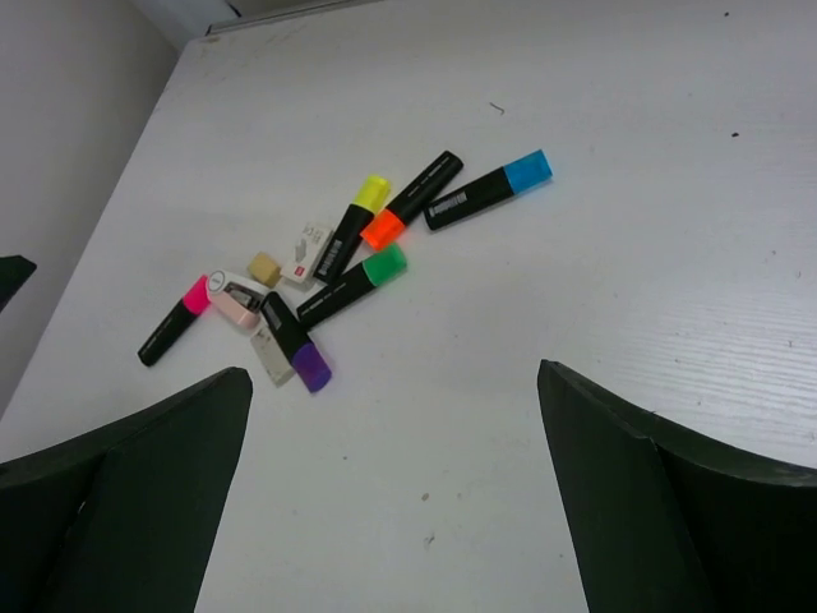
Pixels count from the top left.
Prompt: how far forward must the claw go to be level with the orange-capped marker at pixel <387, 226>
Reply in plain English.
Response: About 9.6 inches.

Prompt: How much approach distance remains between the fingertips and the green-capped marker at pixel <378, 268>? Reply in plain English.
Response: I'd say 8.2 inches.

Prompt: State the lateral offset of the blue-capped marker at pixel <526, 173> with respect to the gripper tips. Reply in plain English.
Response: I'd say 3.7 inches right.

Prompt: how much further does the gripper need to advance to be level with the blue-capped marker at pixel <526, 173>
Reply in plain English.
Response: 9.7 inches from the fingertips.

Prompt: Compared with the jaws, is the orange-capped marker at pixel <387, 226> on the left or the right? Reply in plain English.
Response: Confirmed: left.

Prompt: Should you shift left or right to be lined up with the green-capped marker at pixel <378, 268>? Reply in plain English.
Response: Looks like left.

